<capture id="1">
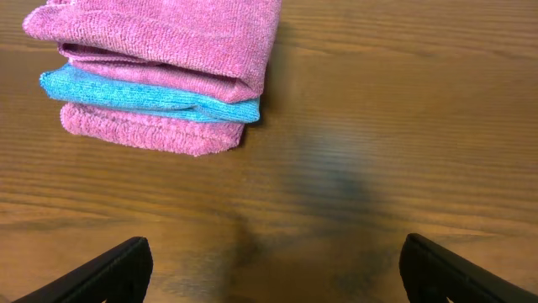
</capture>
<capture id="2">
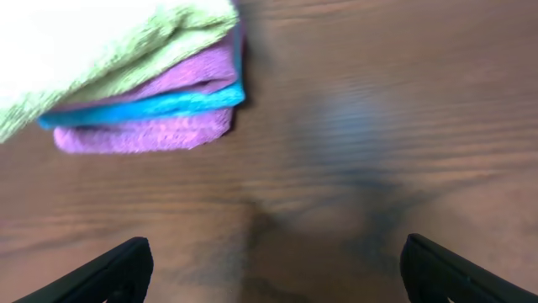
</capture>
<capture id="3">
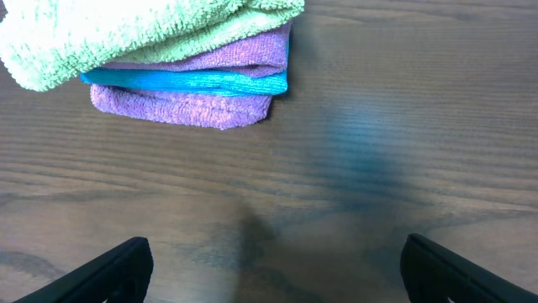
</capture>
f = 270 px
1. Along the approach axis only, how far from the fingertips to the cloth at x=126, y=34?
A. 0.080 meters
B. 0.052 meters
A
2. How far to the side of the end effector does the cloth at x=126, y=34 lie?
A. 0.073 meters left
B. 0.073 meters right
A
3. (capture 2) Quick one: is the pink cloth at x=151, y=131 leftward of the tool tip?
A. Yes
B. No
A
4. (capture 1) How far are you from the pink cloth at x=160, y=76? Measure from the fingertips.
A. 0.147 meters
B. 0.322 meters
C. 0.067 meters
A
